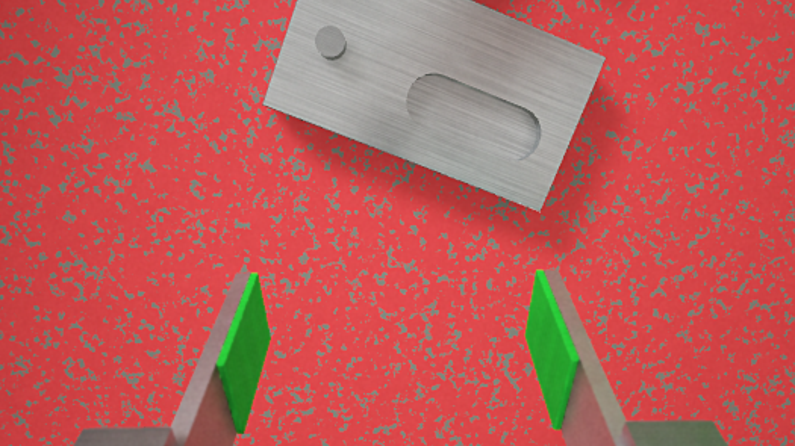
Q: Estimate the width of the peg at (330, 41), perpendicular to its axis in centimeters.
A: 1.4
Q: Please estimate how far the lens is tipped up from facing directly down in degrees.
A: 9
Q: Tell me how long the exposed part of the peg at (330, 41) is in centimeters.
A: 1.0
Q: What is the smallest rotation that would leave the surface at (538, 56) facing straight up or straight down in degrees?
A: 0
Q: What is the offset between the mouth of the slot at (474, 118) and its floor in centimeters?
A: 0.8
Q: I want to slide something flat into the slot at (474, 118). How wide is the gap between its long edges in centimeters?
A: 2.8
